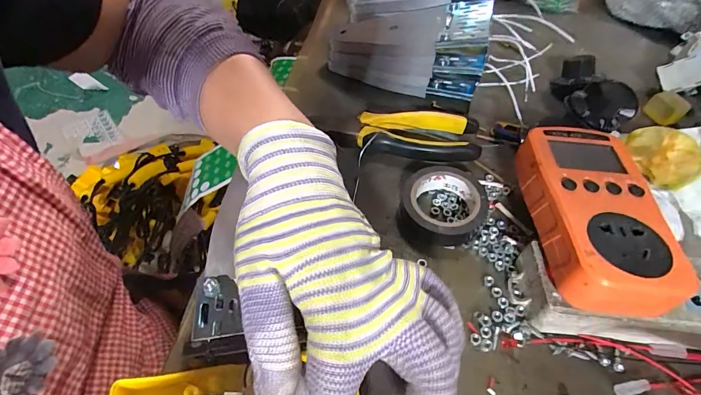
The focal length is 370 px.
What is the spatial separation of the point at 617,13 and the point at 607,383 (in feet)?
1.637

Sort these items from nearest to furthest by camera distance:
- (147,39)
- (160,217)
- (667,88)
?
1. (147,39)
2. (667,88)
3. (160,217)

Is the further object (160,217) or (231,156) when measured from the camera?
(160,217)

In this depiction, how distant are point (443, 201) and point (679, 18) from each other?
439 millimetres

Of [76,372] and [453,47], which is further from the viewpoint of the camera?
[453,47]

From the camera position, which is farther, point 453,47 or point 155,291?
point 155,291

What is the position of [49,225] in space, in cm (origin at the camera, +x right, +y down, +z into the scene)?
(-15.8, 1.5, 19.1)

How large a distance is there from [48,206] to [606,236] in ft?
0.998

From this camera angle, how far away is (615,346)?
0.776 feet

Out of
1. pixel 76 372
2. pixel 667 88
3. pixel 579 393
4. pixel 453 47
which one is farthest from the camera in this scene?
pixel 667 88

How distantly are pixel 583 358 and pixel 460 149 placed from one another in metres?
0.170

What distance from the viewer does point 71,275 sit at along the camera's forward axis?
19.9 cm

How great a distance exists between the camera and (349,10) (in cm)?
43.8

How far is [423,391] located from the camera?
0.159m

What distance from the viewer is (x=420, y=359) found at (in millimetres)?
162

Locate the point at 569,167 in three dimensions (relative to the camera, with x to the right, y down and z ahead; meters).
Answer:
(0.143, -0.020, 0.248)

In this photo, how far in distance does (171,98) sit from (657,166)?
1.242 feet

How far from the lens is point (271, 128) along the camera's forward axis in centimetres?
20.8

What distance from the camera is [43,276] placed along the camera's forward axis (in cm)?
18.0

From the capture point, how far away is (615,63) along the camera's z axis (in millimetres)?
491

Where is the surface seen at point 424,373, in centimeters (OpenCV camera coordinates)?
(3.1, 7.4, 16.0)

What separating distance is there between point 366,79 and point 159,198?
86.5 centimetres

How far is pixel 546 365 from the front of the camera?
23.2 cm
